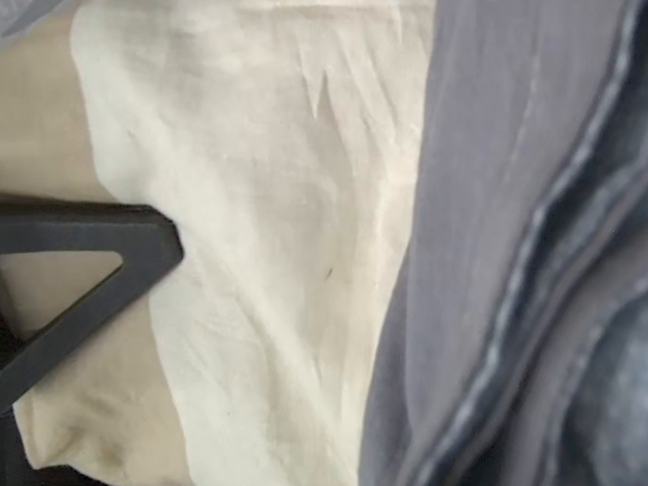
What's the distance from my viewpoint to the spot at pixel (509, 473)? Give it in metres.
0.066 metres.
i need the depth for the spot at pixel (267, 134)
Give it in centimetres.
16.6 centimetres.
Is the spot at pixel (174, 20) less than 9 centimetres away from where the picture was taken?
No.
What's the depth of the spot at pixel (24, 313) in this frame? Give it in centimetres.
20.8 centimetres.
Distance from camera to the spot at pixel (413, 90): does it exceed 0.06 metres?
Yes.
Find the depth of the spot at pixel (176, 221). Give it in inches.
7.4 inches.
